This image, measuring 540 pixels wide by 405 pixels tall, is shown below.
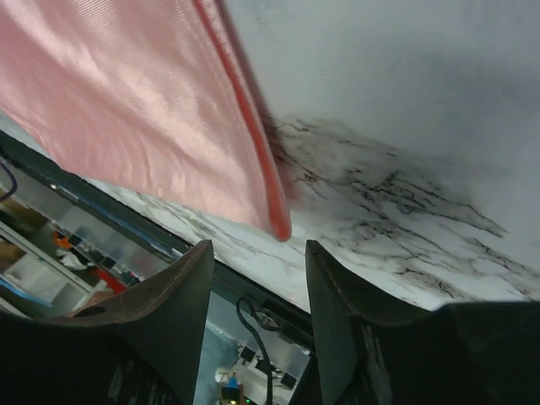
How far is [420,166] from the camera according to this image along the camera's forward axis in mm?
99

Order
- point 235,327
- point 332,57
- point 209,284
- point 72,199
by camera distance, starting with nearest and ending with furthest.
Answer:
point 332,57 < point 209,284 < point 72,199 < point 235,327

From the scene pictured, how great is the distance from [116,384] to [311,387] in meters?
0.289

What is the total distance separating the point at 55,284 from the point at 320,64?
7.984 ft

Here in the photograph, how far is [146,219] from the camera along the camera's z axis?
34.4 cm

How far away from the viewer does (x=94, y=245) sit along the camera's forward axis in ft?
2.661

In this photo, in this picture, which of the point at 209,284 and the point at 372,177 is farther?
the point at 209,284

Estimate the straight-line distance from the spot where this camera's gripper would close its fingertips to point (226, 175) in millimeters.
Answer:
37

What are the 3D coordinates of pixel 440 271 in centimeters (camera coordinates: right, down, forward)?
(6.9, 2.8, 13.6)

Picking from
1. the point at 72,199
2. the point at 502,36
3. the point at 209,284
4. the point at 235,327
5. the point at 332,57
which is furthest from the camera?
the point at 235,327

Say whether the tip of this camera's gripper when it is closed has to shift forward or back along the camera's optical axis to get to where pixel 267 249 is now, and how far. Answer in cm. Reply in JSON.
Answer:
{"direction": "forward", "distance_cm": 7.0}

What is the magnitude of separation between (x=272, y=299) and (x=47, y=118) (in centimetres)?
24.0

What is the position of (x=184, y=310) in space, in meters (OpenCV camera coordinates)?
(-0.027, 0.033, 0.102)

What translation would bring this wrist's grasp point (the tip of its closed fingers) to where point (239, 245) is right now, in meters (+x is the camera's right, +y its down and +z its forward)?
(-0.018, 0.010, 0.094)

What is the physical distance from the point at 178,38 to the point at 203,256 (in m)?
0.077

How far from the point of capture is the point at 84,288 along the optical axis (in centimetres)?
198.2

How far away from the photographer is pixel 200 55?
106mm

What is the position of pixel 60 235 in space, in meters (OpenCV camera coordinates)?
(-1.319, 0.197, 2.041)

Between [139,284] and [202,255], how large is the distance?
33mm

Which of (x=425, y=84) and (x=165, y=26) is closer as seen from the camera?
(x=425, y=84)

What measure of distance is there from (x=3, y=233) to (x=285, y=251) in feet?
8.271

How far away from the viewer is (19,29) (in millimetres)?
153

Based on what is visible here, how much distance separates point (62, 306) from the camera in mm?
2069

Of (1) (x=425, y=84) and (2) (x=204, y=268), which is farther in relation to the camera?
(2) (x=204, y=268)

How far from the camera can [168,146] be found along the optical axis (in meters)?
0.164

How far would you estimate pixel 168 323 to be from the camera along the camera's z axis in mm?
87

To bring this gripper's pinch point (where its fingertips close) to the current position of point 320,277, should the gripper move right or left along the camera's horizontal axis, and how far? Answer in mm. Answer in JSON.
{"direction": "right", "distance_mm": 22}
